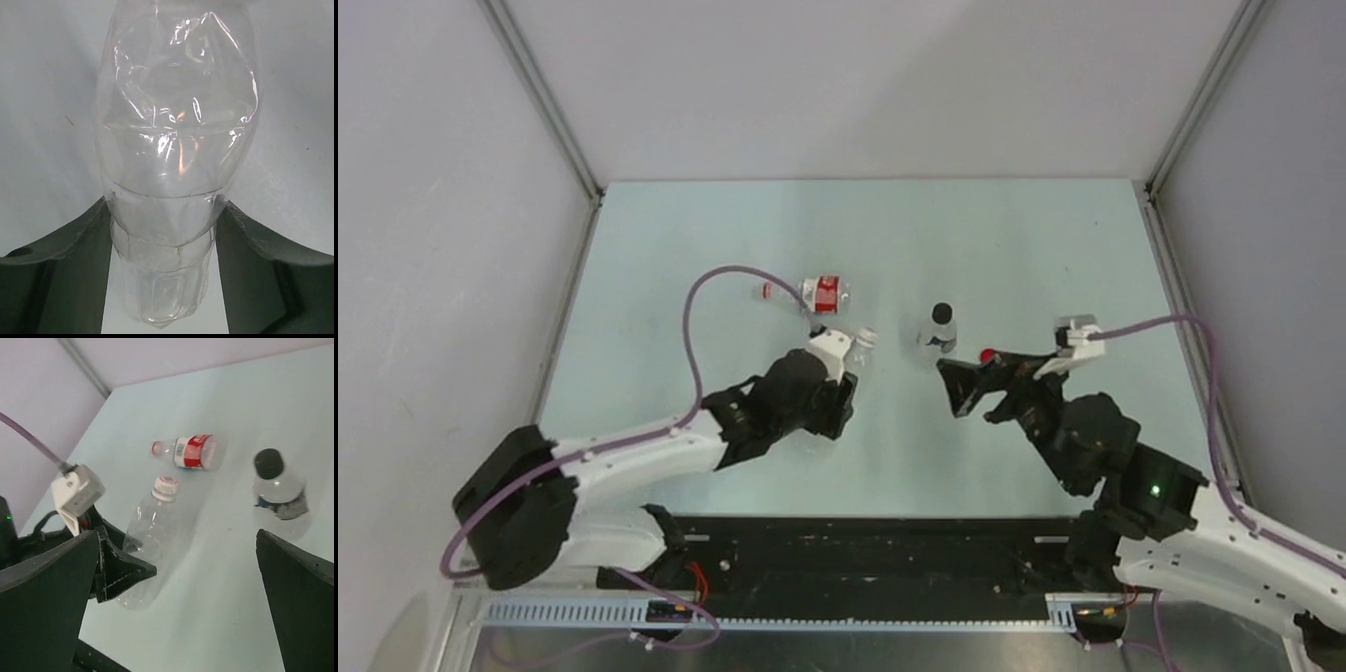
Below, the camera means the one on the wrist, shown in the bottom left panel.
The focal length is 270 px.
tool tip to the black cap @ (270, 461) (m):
0.173
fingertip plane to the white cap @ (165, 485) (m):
0.144
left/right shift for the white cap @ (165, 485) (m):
0.014 left
